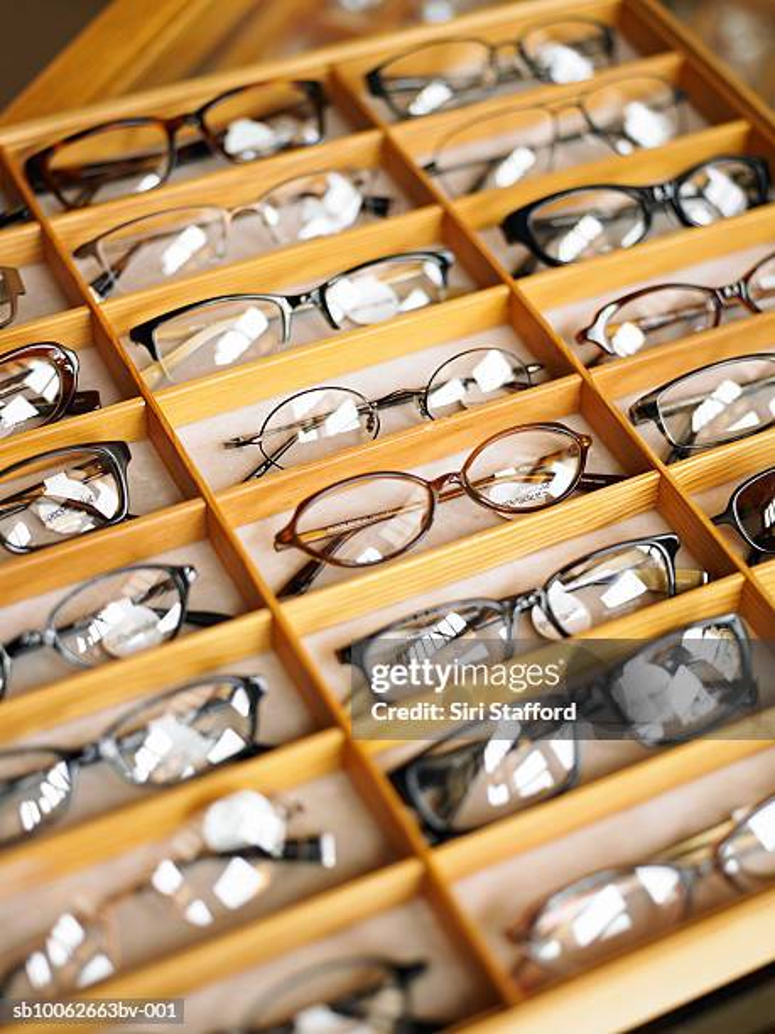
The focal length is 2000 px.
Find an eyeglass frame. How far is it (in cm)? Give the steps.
Pixel: (593, 715)
Opposite edges: (404, 799), (748, 647)
Apparent size = sqrt((748 - 404)^2 + (799 - 647)^2) = 376 px
Real size ≈ 13.2 cm
Distance from the camera = focal length * real size / apparent size = 2000 * 13.2 / 376 = 70.2 cm
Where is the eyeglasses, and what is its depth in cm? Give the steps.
Pixel: (542, 607)
Opposite edges: (340, 661), (704, 573)
Apparent size = sqrt((704 - 340)^2 + (661 - 573)^2) = 374 px
Real size ≈ 13.6 cm
Distance from the camera = focal length * real size / apparent size = 2000 * 13.6 / 374 = 72.7 cm
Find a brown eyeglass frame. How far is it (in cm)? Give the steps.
Pixel: (436, 495)
Opposite edges: (277, 549), (588, 448)
Apparent size = sqrt((588 - 277)^2 + (549 - 448)^2) = 327 px
Real size ≈ 12.3 cm
Distance from the camera = focal length * real size / apparent size = 2000 * 12.3 / 327 = 75.2 cm
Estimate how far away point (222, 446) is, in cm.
77.3
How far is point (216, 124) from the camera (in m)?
0.89
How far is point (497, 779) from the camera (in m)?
0.68
